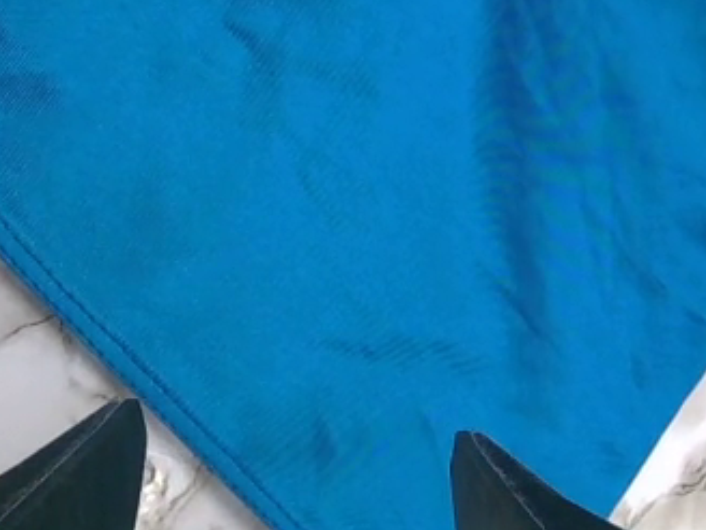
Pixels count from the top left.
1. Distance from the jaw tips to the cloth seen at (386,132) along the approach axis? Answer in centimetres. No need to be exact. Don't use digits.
Thirteen centimetres
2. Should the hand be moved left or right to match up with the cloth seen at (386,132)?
Right
